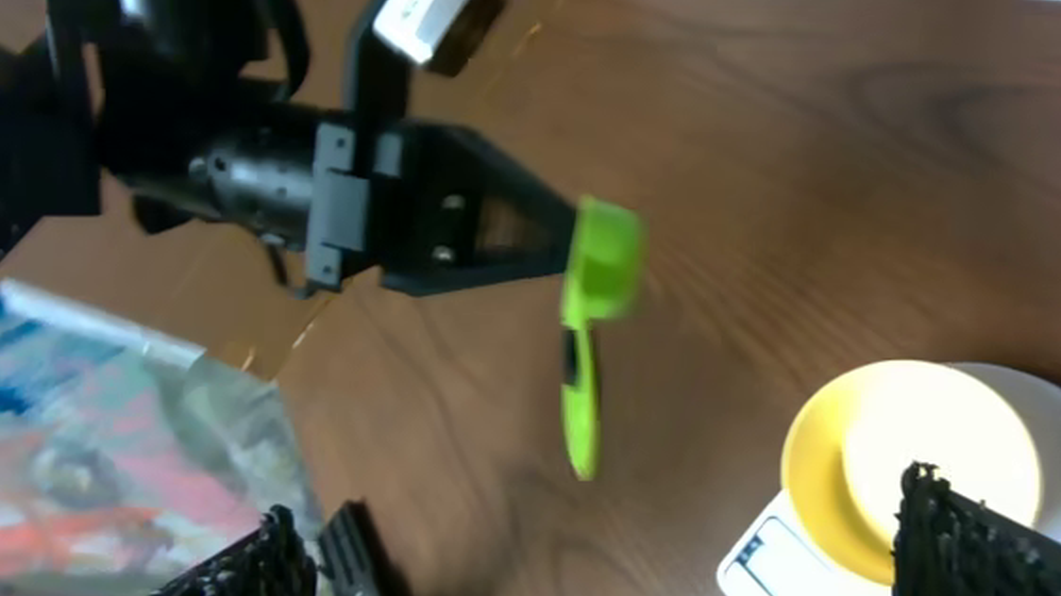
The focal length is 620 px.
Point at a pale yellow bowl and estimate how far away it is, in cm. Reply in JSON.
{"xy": [905, 412], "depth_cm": 35.1}
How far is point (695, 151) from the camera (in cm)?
60.0
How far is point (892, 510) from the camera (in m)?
0.34
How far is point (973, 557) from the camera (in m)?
0.08
